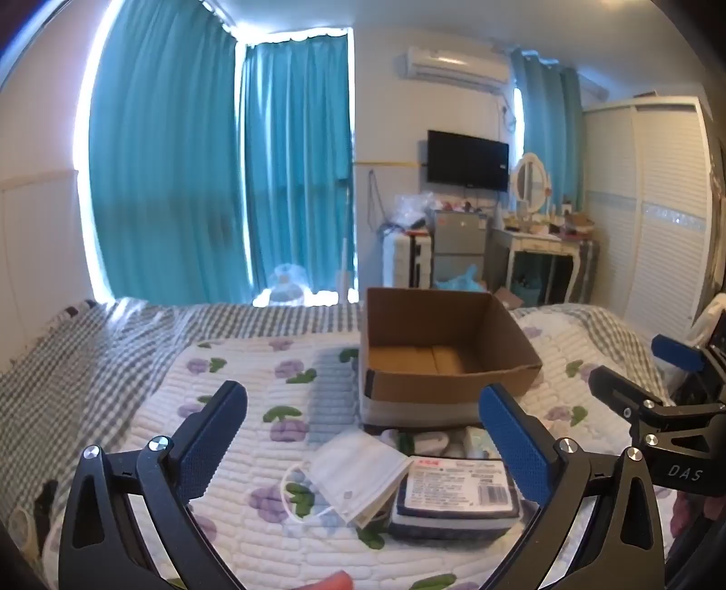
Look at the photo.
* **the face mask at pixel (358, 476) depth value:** 0.8 feet
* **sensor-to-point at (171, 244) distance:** 3.9 feet
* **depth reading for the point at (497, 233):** 6.5 feet
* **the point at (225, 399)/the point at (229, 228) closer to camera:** The point at (225, 399)
